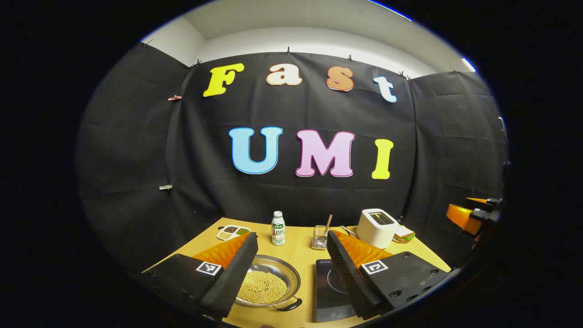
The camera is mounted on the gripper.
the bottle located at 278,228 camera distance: 58 centimeters
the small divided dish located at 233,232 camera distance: 66 centimeters
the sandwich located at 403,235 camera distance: 46 centimeters
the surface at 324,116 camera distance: 84 centimeters
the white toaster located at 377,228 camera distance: 46 centimeters
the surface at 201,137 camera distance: 84 centimeters
